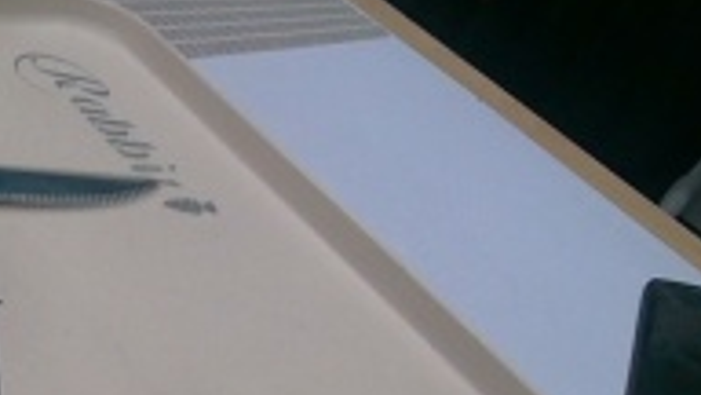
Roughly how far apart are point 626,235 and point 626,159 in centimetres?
141.3

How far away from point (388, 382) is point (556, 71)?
162.0 cm

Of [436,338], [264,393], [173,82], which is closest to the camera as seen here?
[264,393]

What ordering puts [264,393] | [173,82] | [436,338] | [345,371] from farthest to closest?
1. [173,82]
2. [436,338]
3. [345,371]
4. [264,393]

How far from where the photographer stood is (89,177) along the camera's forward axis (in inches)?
10.22

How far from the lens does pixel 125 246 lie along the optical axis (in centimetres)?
24.3

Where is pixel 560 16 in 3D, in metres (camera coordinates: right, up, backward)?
(0.411, 0.358, -1.707)

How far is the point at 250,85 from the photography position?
1.230 feet

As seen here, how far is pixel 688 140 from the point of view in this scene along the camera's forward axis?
5.585 ft

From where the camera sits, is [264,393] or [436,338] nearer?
[264,393]

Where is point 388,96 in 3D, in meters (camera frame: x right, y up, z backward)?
(0.018, 0.052, -0.436)

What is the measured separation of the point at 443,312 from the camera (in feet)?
0.910

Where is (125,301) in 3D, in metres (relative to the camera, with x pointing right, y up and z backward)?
(-0.066, -0.030, -0.225)

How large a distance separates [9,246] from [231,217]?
0.084 meters

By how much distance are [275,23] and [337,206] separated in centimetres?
18.1

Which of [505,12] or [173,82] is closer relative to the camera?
[173,82]

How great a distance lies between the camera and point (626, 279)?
0.393 meters

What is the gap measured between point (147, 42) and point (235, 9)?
10.5 centimetres

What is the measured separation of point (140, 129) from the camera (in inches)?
11.73

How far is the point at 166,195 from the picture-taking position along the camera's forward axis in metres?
0.273

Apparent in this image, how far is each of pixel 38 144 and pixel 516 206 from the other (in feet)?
0.761

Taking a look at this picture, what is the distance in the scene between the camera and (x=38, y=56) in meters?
0.304
